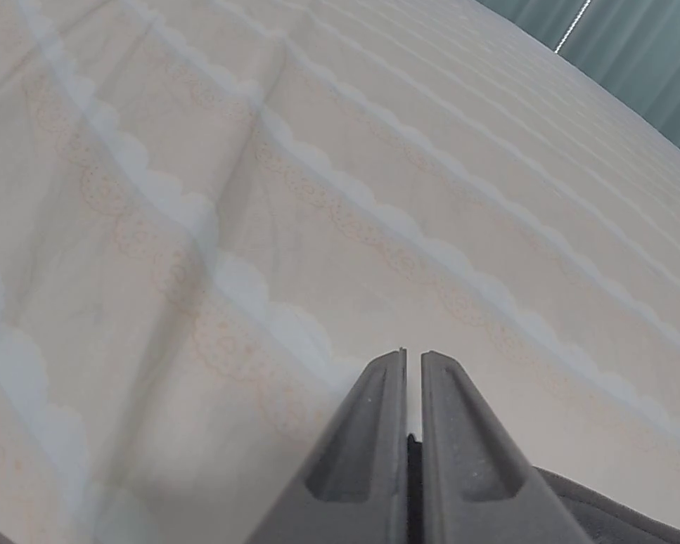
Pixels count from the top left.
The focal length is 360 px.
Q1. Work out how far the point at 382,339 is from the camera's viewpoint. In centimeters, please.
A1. The depth is 13.6 centimeters.

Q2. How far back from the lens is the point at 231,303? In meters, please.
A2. That's 0.126 meters.

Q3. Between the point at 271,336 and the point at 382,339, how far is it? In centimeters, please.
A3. It comes to 4.0 centimeters.

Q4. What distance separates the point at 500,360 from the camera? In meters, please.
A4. I'd say 0.144 meters.

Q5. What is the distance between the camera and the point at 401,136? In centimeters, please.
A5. It's 21.8 centimeters away.

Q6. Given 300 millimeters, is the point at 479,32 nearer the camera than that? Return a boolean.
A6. false

